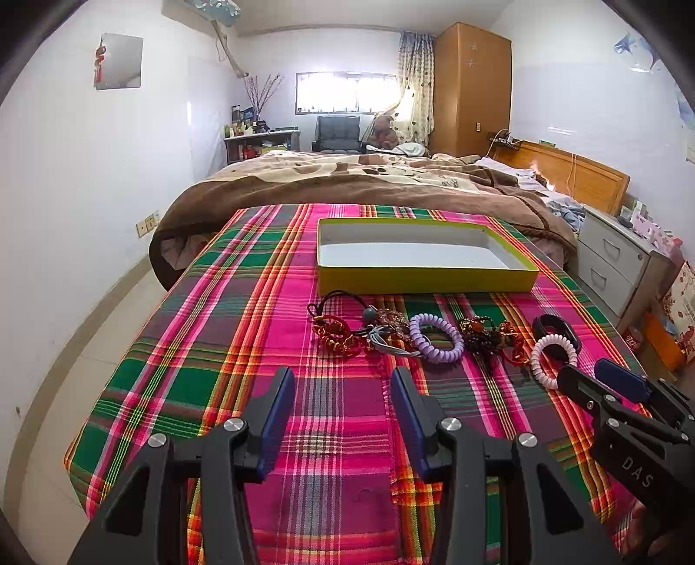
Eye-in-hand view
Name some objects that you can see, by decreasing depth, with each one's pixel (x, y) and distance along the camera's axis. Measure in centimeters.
black office chair: [335, 134], 245.8 cm
brown teddy bear: [382, 136], 244.1 cm
brown blanket: [441, 182], 111.5 cm
yellow-green box: [365, 256], 34.6 cm
black bracelet: [314, 310], 25.8 cm
black bracelet: [544, 325], 23.7 cm
purple coil hair tie: [435, 355], 19.8 cm
white coil hair tie: [549, 383], 17.3 cm

